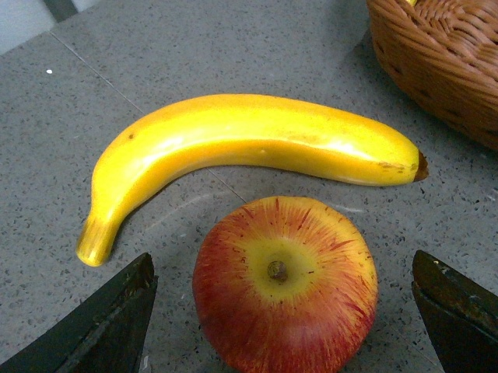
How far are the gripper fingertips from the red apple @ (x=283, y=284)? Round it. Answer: About 0.01 m
